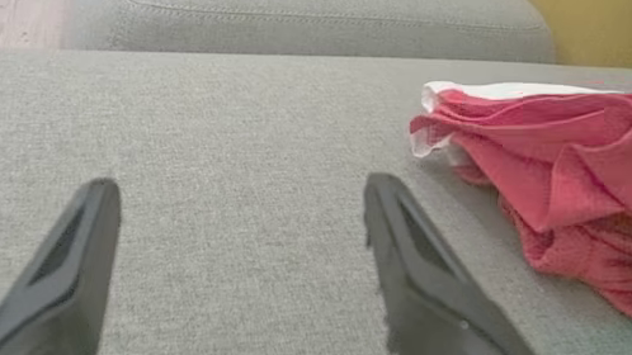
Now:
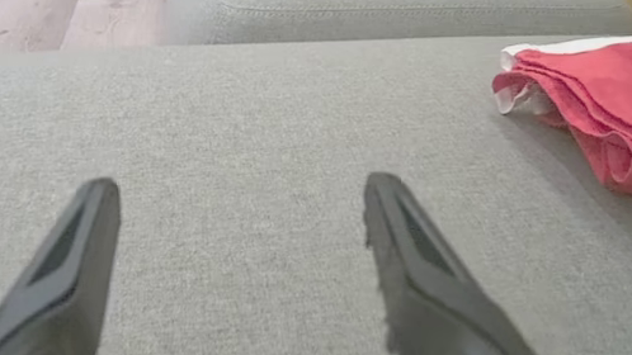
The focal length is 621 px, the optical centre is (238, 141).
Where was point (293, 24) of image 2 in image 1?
[202, 26]
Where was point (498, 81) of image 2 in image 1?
[415, 123]
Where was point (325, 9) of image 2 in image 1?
[237, 12]
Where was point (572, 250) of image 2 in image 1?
hidden
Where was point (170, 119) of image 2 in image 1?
[29, 159]
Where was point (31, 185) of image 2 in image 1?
out of view
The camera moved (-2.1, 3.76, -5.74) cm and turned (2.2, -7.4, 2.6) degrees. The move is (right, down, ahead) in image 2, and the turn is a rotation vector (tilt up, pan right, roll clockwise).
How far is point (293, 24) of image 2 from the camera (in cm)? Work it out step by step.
Match in image 1: (202, 26)
Lens distortion: small
With the camera's turn undone = (202, 26) rotated by (-2.2, 7.4, -2.6) degrees = (278, 50)
Shift in y = 50 - 24 = 26 px
Pixels from centre = 50 - 141 = -91 px
Depth = (focal length · move down - pixels from centre · move ahead) / shift = (621 · 3.76 - (-91) · (-5.74)) / 26 = (2334.96 - 522.34) / 26 = 1812.62 / 26 = 69.7 cm
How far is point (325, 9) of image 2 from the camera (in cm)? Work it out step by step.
Match in image 1: (237, 12)
Lens distortion: small
With the camera's turn undone = (237, 12) rotated by (-2.2, 7.4, -2.6) degrees = (312, 34)
Shift in y = 34 - 9 = 25 px
Pixels from centre = 34 - 141 = -107 px
Depth = (focal length · move down - pixels from centre · move ahead) / shift = (621 · 3.76 - (-107) · (-5.74)) / 25 = (2334.96 - 614.18) / 25 = 1720.78 / 25 = 68.8 cm
